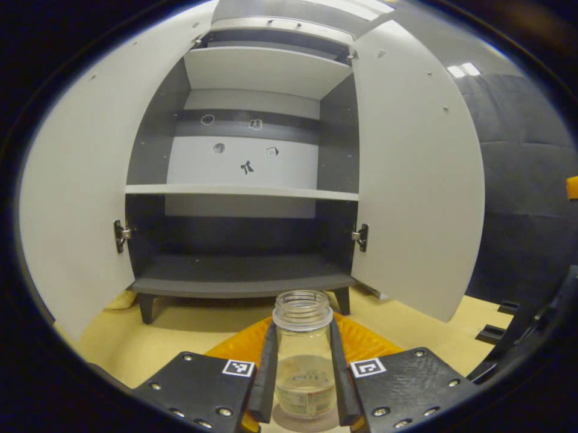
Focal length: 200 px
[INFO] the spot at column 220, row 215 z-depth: 54.2 cm.
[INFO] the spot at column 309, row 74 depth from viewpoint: 45.2 cm.
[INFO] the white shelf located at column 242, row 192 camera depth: 30.4 cm.
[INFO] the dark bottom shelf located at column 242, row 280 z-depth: 37.0 cm.
